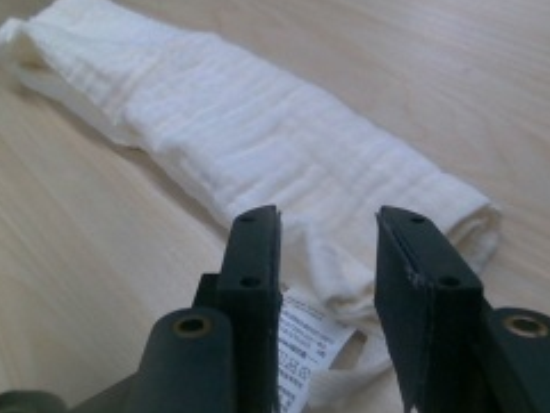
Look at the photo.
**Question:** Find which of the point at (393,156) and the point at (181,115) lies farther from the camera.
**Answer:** point at (181,115)

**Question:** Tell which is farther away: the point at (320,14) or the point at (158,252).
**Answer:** point at (320,14)

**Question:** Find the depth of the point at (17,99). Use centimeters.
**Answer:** 29.1

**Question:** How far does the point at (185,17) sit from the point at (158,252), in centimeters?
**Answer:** 17.2

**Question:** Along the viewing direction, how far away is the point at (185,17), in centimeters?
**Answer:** 30.5

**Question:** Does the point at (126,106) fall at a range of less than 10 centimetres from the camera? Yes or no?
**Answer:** no

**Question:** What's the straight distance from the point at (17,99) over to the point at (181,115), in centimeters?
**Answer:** 13.5

